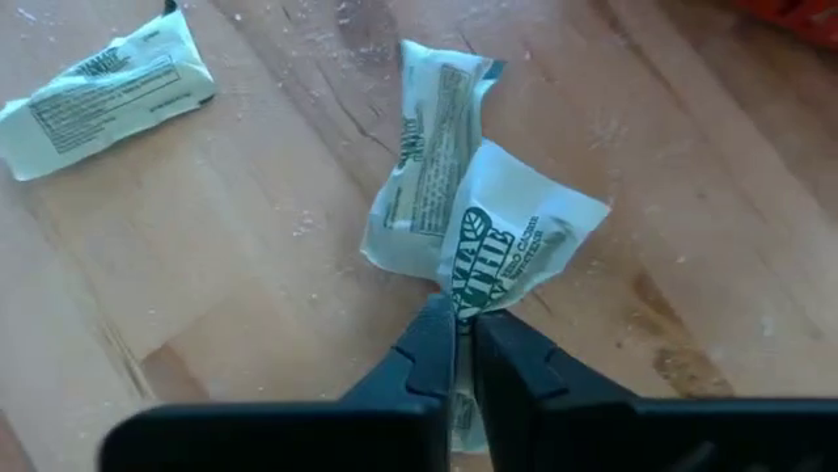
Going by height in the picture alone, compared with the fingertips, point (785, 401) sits lower.
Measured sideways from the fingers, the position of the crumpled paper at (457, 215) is 0.2 centimeters left.
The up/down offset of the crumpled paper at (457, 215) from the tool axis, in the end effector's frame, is 2.3 centimeters up.
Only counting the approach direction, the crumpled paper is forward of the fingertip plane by 0.7 centimeters.
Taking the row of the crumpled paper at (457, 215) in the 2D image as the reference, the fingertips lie below it.
